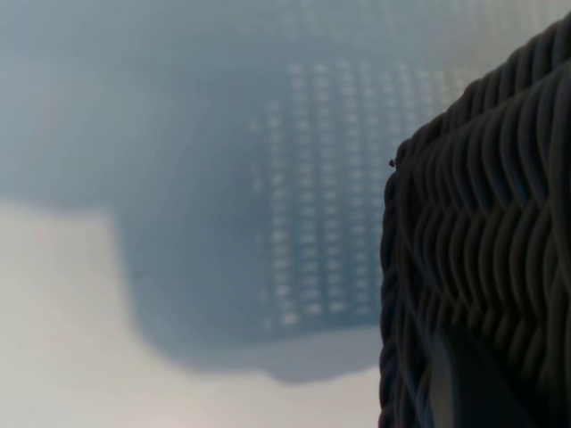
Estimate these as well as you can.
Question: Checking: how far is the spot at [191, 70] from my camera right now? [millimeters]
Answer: About 186mm

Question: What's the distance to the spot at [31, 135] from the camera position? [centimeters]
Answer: About 16.5cm

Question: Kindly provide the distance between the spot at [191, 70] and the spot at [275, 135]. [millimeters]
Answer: About 43mm

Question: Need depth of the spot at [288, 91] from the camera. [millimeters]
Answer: About 203mm

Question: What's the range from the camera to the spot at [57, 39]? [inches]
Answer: About 6.6in

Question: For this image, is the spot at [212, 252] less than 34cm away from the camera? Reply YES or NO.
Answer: YES

